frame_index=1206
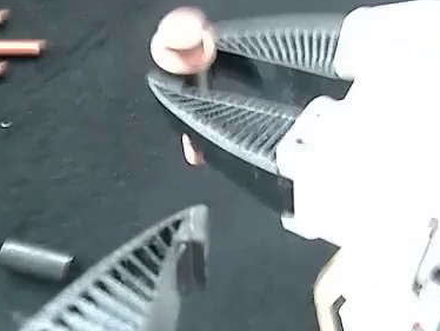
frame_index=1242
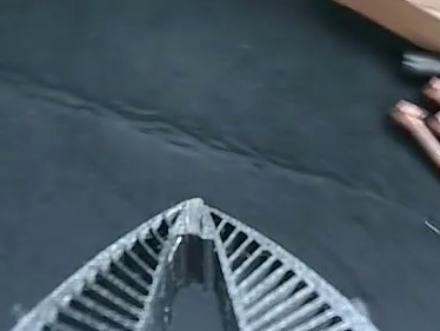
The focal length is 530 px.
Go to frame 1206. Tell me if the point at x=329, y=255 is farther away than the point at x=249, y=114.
yes
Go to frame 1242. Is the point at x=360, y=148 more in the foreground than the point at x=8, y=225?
no
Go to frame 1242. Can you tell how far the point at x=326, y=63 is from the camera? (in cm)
approx. 35.1 centimeters
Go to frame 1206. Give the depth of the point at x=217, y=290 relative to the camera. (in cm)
approx. 32.3 centimeters
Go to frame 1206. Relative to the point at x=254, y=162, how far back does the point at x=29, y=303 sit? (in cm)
approx. 14.0 centimeters
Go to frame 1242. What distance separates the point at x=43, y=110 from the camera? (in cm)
approx. 30.9 centimeters
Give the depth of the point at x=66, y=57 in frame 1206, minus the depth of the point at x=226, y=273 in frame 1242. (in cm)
24.8 centimeters
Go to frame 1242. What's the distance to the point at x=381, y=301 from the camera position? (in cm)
approx. 31.4 centimeters
